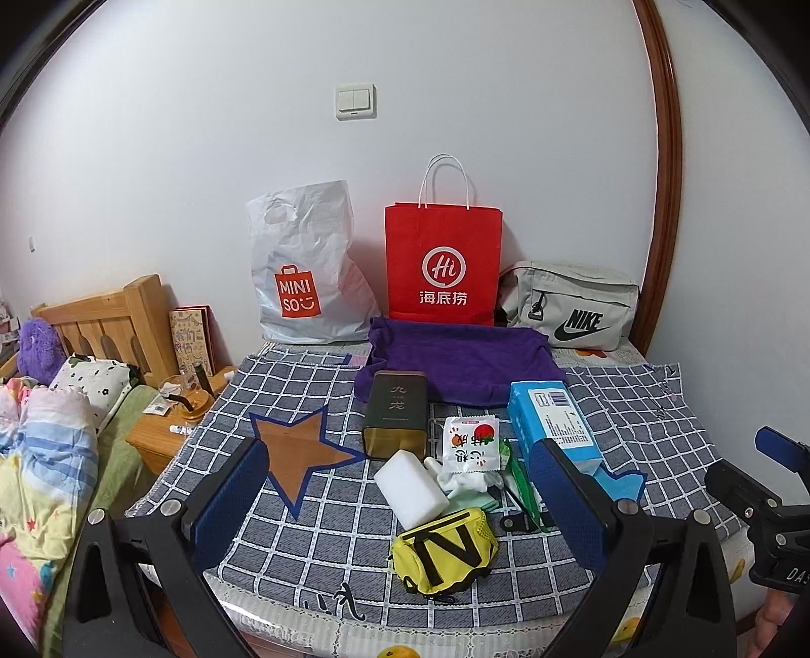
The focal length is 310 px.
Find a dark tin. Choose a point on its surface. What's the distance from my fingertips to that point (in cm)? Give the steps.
Where the fingertips would meet: at (399, 432), depth ≈ 13.1 cm
Dark tin: at (398, 413), depth ≈ 37.9 cm
Ahead = object depth - fingertip depth = 37.9 - 13.1 = 24.8 cm
Right of the fingertips ≈ -0.2 cm
Down from the fingertips ≈ 4.1 cm
Distance = √(ahead² + right² + down²) = √(24.8² + (-0.2)² + 4.1²) = 25.1 cm
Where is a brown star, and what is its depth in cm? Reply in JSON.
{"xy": [304, 448], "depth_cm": 40.0}
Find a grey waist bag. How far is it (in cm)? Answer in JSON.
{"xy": [572, 304], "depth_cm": 58.3}
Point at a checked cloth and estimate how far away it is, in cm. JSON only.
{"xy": [304, 557], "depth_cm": 26.5}
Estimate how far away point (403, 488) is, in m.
0.308
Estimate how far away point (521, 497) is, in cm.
31.9
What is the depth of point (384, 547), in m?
0.280
